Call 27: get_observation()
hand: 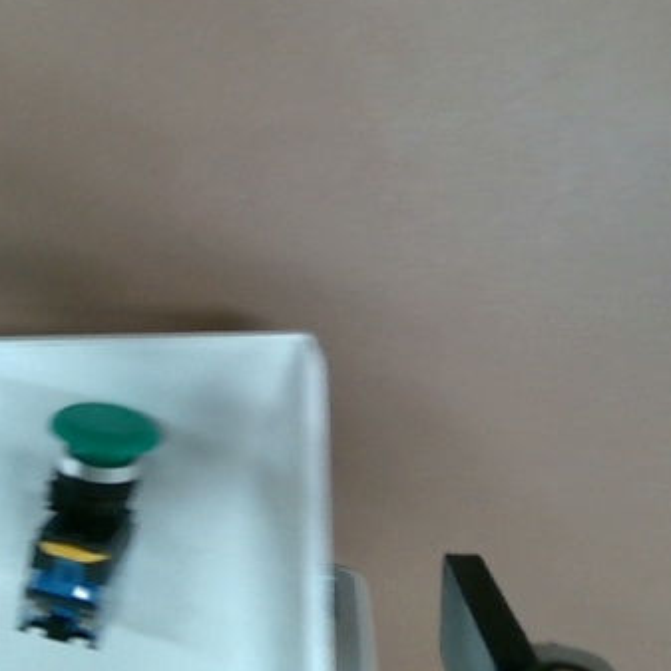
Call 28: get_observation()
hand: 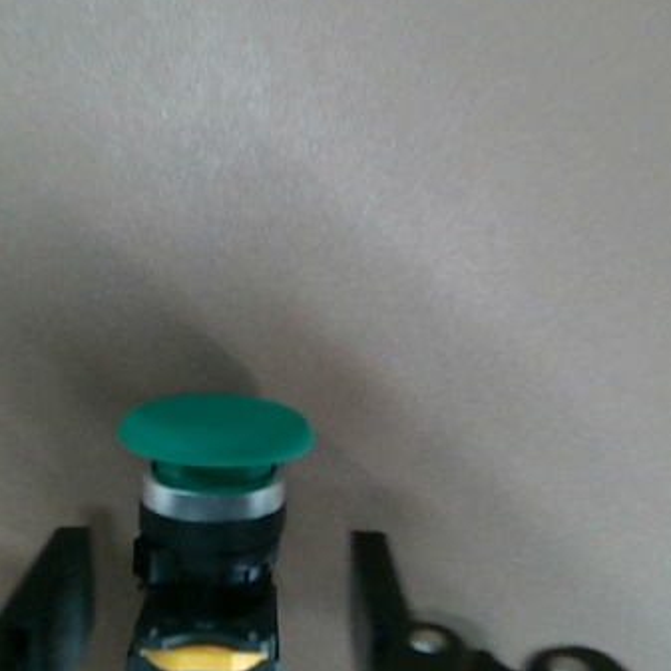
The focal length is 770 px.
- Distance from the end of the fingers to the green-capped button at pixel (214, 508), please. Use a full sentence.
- Measured from the fingertips, the green-capped button at pixel (214, 508) is 2.4 centimetres away.
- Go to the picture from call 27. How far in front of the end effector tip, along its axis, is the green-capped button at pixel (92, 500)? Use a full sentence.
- The axial distance from the jaws to the green-capped button at pixel (92, 500) is 11.2 centimetres.
